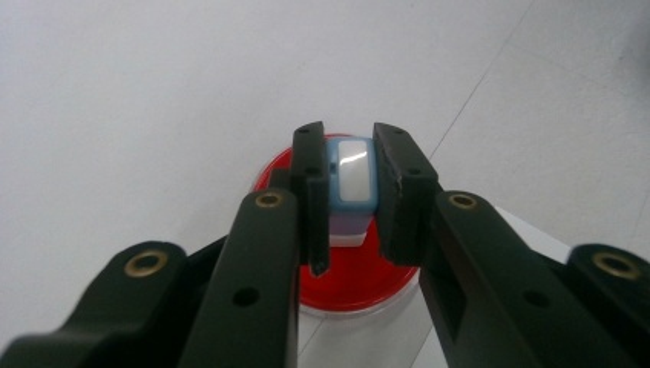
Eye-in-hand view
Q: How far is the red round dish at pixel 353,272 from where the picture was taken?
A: Roughly 130 millimeters.
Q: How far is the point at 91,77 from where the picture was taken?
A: Roughly 182 millimeters.
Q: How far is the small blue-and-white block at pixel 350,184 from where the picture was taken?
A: Roughly 101 millimeters.
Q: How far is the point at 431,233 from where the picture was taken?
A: Roughly 81 millimeters.
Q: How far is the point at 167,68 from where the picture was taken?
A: Roughly 185 millimeters.
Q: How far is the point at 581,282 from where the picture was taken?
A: Roughly 62 millimeters.
